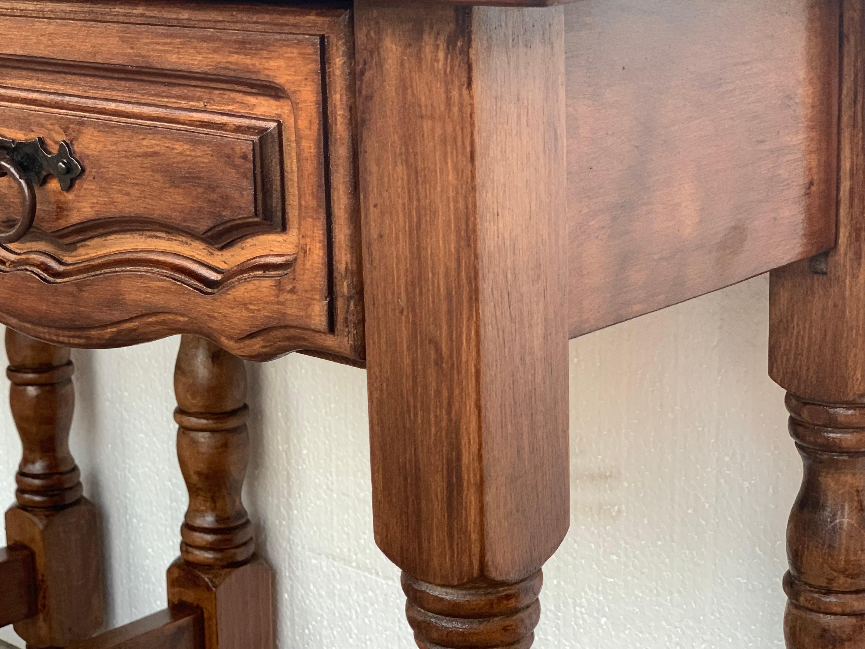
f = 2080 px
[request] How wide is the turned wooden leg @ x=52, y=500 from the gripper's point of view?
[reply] 0.063 meters
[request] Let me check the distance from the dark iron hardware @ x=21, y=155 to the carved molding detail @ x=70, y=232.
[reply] 0.044 meters
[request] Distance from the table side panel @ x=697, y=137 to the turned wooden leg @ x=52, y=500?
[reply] 0.824 meters
